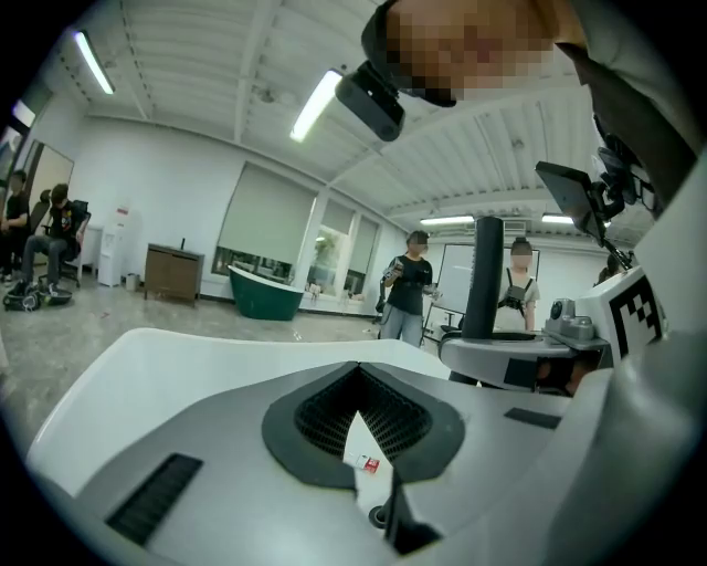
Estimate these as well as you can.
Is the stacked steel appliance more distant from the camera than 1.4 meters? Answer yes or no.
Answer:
I can't find the stacked steel appliance in this picture.
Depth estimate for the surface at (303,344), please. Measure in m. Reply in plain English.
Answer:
Its depth is about 0.70 meters.
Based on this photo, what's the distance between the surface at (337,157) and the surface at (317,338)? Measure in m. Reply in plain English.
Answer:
roughly 2.88 meters
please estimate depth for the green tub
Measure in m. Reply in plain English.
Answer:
2.20 meters.
